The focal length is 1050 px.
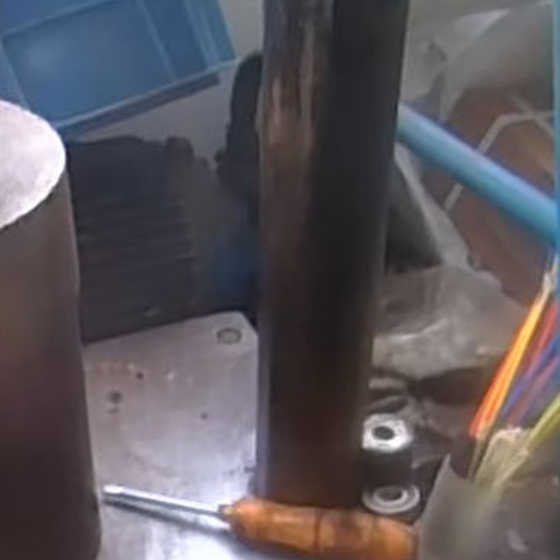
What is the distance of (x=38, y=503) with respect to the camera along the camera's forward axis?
54.2 centimetres

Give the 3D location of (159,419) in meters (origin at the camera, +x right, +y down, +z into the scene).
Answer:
(-0.080, 0.094, 0.699)

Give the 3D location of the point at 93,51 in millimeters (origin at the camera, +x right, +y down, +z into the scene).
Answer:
(-130, -159, 739)

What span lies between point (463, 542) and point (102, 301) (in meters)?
0.374

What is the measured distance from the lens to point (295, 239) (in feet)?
1.690

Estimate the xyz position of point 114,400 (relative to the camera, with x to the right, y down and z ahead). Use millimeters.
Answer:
(-113, 82, 714)

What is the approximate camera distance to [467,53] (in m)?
1.158

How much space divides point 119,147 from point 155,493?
371 millimetres

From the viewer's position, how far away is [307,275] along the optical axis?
52.6 centimetres

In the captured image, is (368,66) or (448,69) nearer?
(368,66)

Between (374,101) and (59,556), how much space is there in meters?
0.296

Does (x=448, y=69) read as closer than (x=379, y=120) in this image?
No

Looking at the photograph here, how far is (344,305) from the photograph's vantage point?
1.779ft

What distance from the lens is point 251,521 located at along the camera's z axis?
608mm

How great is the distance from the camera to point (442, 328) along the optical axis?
0.839 m

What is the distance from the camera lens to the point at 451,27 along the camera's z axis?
113.7 cm

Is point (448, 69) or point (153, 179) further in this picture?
point (448, 69)

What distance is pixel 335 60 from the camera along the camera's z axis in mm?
462

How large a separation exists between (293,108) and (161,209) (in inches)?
18.04

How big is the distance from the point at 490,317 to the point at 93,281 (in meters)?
0.333

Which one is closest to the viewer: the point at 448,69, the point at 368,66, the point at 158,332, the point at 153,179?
the point at 368,66

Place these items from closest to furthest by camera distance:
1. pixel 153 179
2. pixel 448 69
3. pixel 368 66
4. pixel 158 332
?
1. pixel 368 66
2. pixel 158 332
3. pixel 153 179
4. pixel 448 69

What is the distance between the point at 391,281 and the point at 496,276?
178 mm
